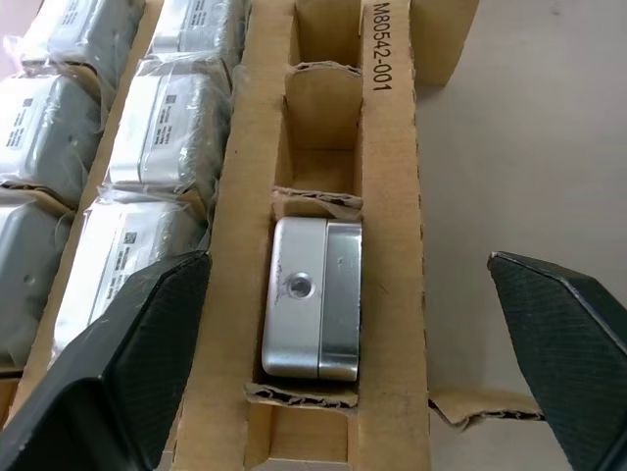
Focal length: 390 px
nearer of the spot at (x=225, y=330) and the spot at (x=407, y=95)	The spot at (x=225, y=330)
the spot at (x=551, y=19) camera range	192 mm
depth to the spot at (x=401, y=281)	102 mm
